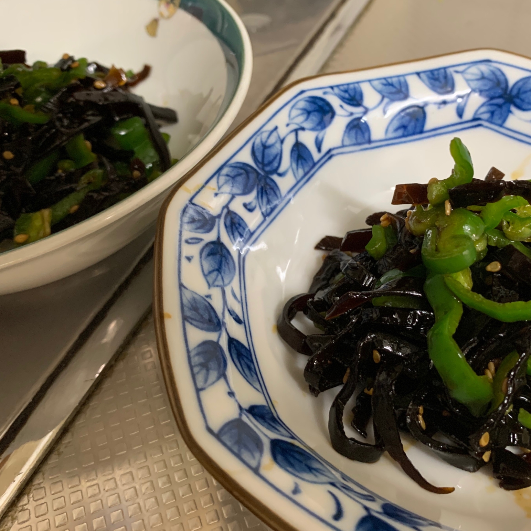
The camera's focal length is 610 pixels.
Work out how far the sliced green pepper at [450, 350] is from the camera's viewpoint. Give it in centimetres.
Around 12.7 centimeters.
